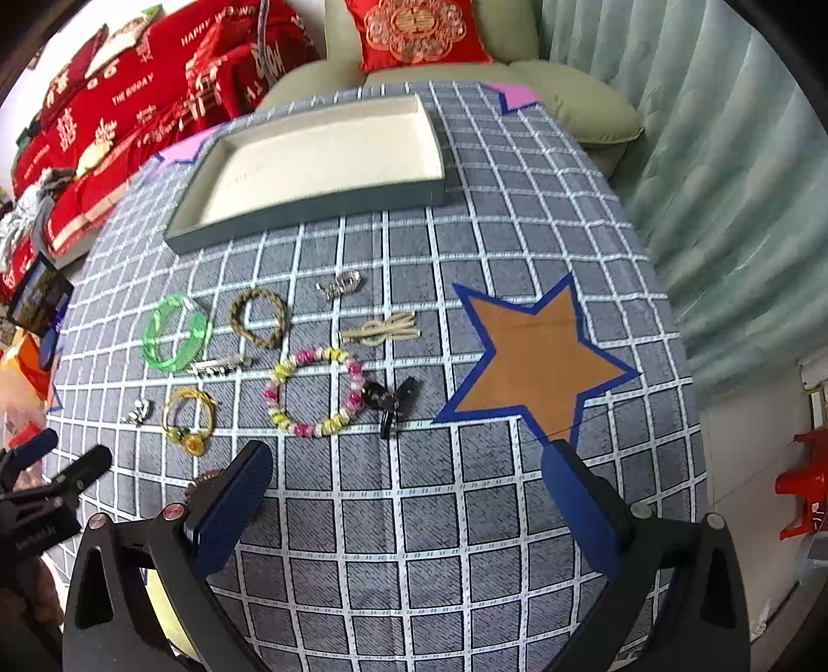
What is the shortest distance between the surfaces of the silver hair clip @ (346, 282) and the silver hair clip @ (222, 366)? 7.4 cm
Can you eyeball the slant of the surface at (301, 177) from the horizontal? 0°
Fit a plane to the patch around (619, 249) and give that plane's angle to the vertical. 90°
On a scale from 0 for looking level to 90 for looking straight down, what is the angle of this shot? 66°
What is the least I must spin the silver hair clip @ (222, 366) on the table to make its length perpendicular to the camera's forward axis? 9°
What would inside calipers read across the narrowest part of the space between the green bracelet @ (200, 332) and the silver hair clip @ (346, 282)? 10.0 cm
